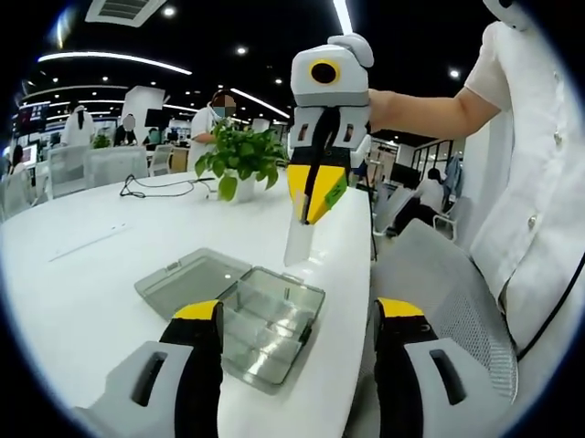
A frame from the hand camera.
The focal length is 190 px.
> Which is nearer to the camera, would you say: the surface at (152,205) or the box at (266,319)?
box at (266,319)
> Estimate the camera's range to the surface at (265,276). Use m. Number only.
0.280
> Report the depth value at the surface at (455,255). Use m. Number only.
0.215
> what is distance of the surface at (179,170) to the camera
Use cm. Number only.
373.8
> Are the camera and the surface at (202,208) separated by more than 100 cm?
No.
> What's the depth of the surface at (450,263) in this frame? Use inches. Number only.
8.5
